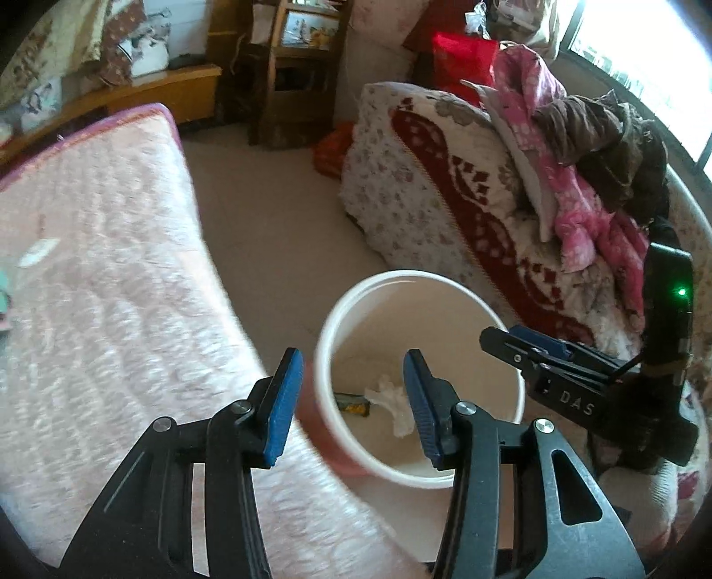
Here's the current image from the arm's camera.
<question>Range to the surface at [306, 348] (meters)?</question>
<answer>0.663 m</answer>
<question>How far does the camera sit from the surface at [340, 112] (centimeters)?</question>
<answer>119.2 cm</answer>
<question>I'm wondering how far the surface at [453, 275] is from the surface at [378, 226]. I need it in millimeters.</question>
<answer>309 mm</answer>
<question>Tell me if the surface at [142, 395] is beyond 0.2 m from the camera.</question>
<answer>no</answer>
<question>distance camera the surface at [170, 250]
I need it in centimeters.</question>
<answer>18.7 cm</answer>
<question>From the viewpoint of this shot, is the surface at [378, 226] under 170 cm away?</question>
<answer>yes</answer>
